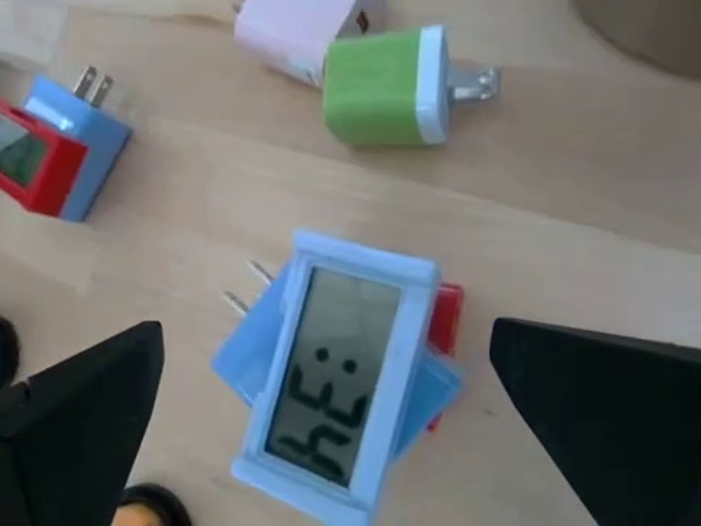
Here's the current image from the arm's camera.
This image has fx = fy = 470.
What movement along the gripper's own three axes takes its tips to the grey display?
-> 0.1cm right, then 0.8cm down, then 0.2cm back.
What movement along the gripper's own three axes takes its tips to the red-and-blue block?
A) 13.2cm left, then 3.4cm up, then 11.7cm forward B) 13.2cm left, then 3.4cm down, then 11.7cm forward C) 13.2cm right, then 3.4cm down, then 11.7cm forward D) 13.2cm right, then 3.4cm up, then 11.7cm forward
-> A)
What movement along the gripper's own three axes takes its tips to the green-and-pink plug?
A) 2.0cm left, then 5.7cm up, then 6.6cm forward B) 2.0cm right, then 5.7cm up, then 6.6cm forward C) 2.0cm left, then 5.7cm down, then 6.6cm forward D) 2.0cm right, then 5.7cm down, then 6.6cm forward
-> B)
